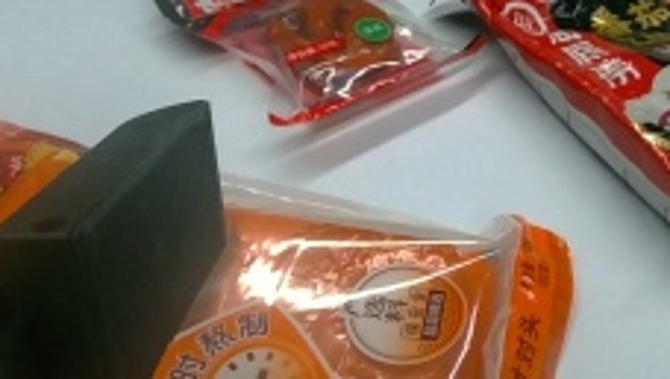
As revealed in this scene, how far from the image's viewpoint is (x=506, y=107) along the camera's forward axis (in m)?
0.289

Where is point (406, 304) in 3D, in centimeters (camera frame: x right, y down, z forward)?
(2.2, 3.4, 18.8)

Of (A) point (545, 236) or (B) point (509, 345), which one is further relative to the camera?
(A) point (545, 236)

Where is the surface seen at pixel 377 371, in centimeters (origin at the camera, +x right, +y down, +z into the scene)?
(1.2, 4.9, 17.4)

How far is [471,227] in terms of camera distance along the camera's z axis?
0.239 m

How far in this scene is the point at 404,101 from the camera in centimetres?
29.2

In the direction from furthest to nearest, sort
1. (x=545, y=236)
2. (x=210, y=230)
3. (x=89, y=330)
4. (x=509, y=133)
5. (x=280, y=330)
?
(x=509, y=133)
(x=545, y=236)
(x=280, y=330)
(x=210, y=230)
(x=89, y=330)

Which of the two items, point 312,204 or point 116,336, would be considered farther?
point 312,204

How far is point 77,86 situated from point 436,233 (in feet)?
0.575

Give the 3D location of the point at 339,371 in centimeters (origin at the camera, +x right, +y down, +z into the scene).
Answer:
(0.2, 4.9, 17.5)

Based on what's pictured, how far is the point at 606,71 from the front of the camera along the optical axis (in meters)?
0.260

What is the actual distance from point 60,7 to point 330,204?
197 millimetres

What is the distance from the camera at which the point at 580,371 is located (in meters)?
0.196

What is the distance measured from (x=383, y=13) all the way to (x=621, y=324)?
0.182m

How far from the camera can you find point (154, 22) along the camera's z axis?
1.108ft

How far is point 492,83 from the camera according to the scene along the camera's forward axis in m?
0.302

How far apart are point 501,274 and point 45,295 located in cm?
15.9

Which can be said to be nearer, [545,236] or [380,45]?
[545,236]

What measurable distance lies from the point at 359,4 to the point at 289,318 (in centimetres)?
18.0

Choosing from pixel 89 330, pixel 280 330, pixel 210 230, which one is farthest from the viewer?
pixel 280 330

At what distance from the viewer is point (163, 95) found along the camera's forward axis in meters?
0.295

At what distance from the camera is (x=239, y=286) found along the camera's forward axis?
0.648ft

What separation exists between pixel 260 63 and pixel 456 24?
11.2 cm
